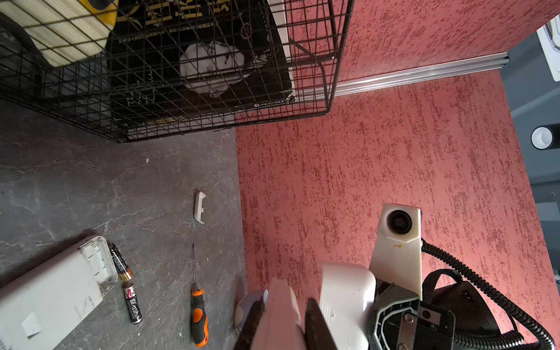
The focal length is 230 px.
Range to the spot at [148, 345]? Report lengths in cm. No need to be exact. 28 cm
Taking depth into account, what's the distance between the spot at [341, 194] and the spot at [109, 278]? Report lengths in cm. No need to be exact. 68 cm
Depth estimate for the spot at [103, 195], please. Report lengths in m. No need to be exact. 0.25 m
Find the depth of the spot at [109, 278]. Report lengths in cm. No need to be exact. 23 cm
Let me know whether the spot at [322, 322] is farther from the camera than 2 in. yes
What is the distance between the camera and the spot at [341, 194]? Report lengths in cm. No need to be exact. 79 cm
